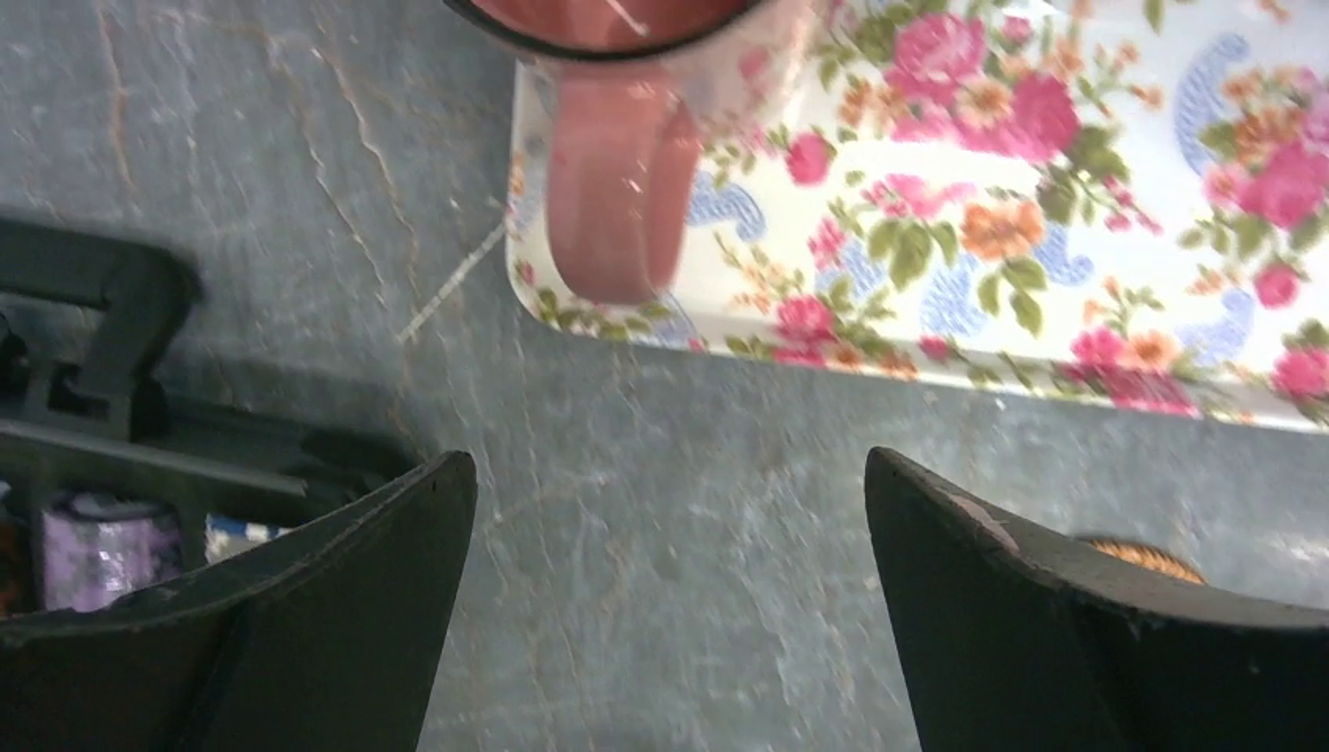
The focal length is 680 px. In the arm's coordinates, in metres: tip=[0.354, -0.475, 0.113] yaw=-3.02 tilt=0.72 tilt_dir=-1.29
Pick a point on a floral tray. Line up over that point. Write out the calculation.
Floral tray: pixel (1105, 273)
Where the gripper would land: (705, 384)
Offset right in the image ≈ 0.131 m
Offset up in the image ≈ 0.039 m
Image right, in the arm's axes = (cos(yaw), sin(yaw)) = (cos(-3.02), sin(-3.02)) = (-0.993, -0.121)
Image up, in the arm's axes = (-sin(yaw), cos(yaw)) = (0.121, -0.993)
Move = offset right × image right + offset up × image up = 0.131 × (-0.993, -0.121) + 0.039 × (0.121, -0.993) = (-0.125, -0.055) m
Goal = tip + move = (0.354, -0.475) + (-0.125, -0.055) = (0.229, -0.530) m
Distance to move = √((-0.125)² + (-0.055)²) = 0.137 m
Lined up to begin with (within 0.02 m)? 0.137 ≥ 0.02, so no
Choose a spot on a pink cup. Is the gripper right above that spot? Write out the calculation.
Pink cup: pixel (671, 71)
Where the gripper would land: (705, 384)
Offset right in the image ≈ 0.004 m
Offset up in the image ≈ 0.076 m
Image right, in the arm's axes = (cos(yaw), sin(yaw)) = (cos(-3.02), sin(-3.02)) = (-0.993, -0.121)
Image up, in the arm's axes = (-sin(yaw), cos(yaw)) = (0.121, -0.993)
Move = offset right × image right + offset up × image up = 0.004 × (-0.993, -0.121) + 0.076 × (0.121, -0.993) = (0.005, -0.076) m
Goal = tip + move = (0.354, -0.475) + (0.005, -0.076) = (0.359, -0.551) m
Distance to move = √(0.005² + (-0.076)²) = 0.076 m
Lined up (within 0.02 m)? 0.076 ≥ 0.02, so no
